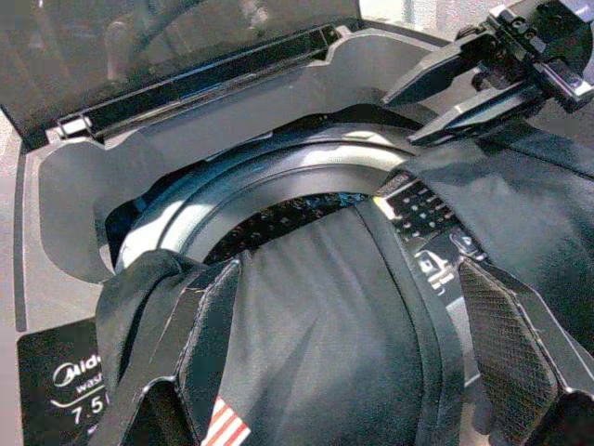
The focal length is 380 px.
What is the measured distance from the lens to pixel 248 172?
55.4cm

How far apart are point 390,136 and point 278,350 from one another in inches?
15.76

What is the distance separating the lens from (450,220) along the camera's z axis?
0.231m

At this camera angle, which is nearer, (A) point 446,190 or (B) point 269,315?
(B) point 269,315

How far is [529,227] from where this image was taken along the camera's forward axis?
0.225 meters

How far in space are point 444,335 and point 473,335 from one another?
0.346 feet

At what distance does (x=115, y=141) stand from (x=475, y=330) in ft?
1.345

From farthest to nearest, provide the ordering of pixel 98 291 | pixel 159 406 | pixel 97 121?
pixel 97 121 → pixel 98 291 → pixel 159 406

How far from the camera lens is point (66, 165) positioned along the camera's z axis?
0.368 m

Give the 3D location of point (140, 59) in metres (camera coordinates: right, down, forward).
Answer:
(-0.177, -0.177, 0.418)

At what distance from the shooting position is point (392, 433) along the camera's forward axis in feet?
0.620

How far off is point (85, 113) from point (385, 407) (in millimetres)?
402

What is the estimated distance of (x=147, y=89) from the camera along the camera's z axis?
42.0cm

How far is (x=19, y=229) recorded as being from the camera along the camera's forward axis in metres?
0.276

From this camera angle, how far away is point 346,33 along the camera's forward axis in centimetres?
48.7

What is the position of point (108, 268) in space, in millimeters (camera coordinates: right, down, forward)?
(-158, 42, 309)

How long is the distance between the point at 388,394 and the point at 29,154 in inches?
15.34

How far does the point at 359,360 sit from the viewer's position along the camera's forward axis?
0.614ft

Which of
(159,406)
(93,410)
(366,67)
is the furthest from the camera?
(366,67)

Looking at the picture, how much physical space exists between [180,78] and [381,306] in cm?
35.7

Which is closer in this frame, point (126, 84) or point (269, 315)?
point (269, 315)

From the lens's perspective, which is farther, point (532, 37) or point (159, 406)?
point (532, 37)

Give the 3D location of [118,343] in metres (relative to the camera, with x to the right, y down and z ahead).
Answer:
(-0.091, 0.063, 0.188)
